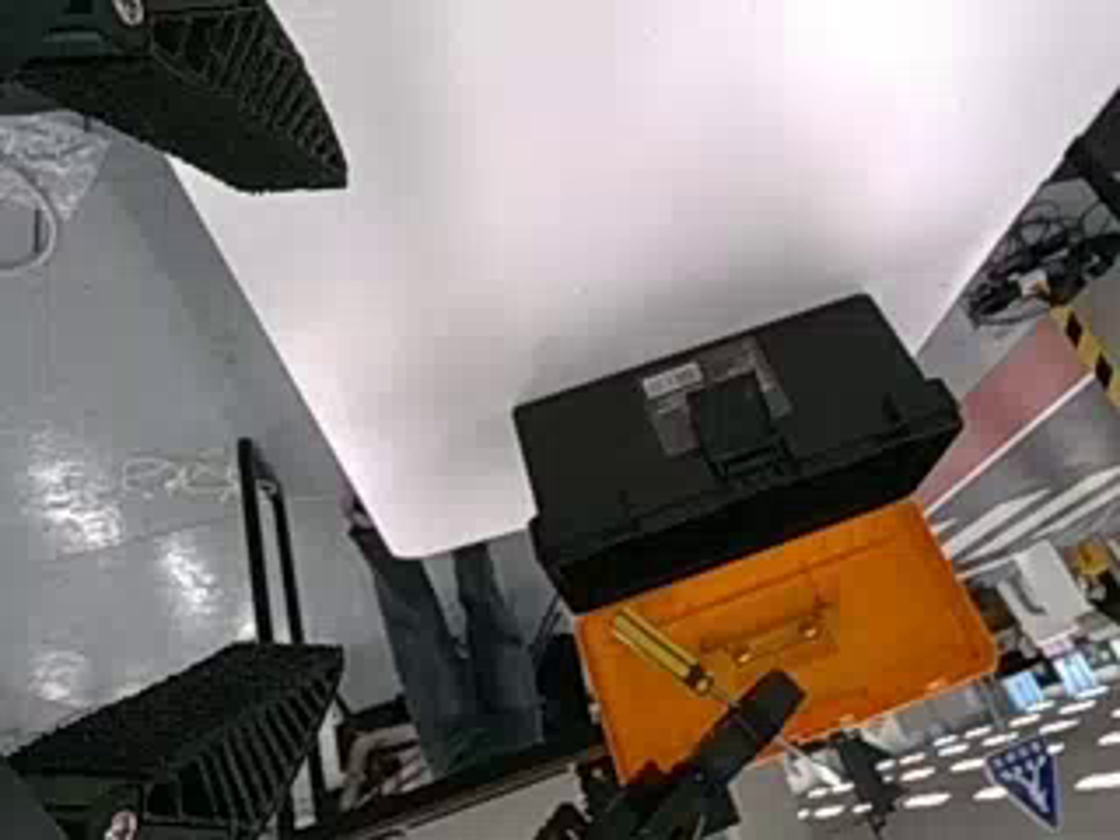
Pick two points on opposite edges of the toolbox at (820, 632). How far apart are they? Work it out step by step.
Real span ≈ 35.9 cm
Edge pixels: (603, 709), (959, 584)
Apparent span = √((959 − 603)² + (709 − 584)²) = 377 px
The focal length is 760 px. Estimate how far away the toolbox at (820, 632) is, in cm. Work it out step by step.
Depth = focal length × real span ÷ apparent span = 760 × 35.9 ÷ 377 = 72.4 cm
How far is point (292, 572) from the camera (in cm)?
203.2
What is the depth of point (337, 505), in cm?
228.2
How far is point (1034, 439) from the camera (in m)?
4.424
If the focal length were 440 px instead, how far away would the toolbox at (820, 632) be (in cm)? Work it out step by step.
Depth = focal length × real span ÷ apparent span = 440 × 35.9 ÷ 377 = 41.9 cm
